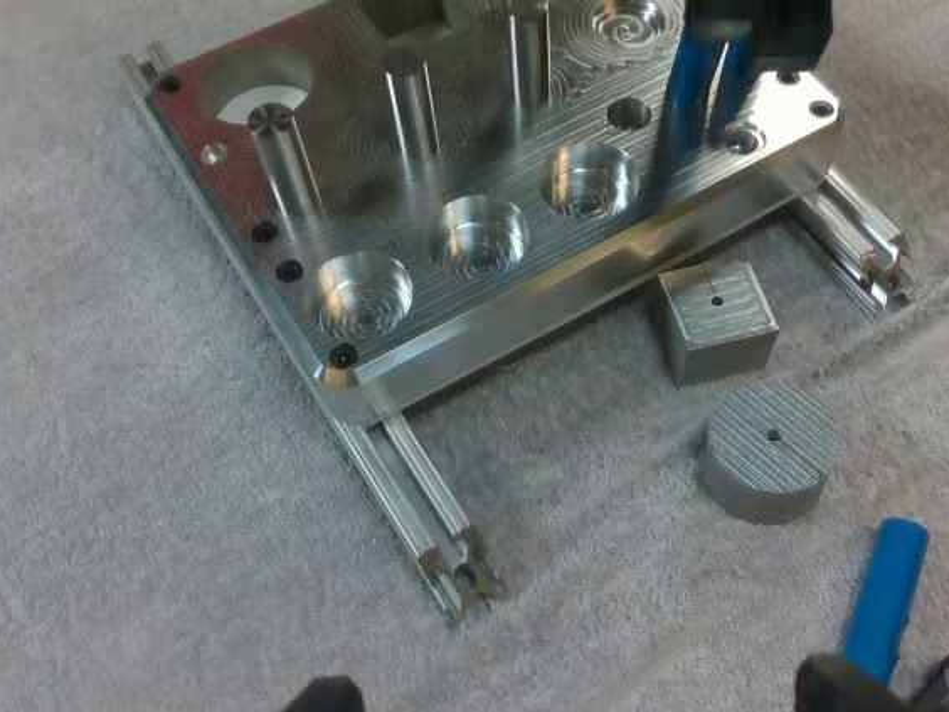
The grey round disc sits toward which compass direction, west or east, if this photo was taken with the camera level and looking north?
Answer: east
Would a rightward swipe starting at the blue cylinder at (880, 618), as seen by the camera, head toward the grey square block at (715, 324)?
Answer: no
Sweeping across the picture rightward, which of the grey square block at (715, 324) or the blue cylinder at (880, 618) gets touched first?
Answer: the grey square block
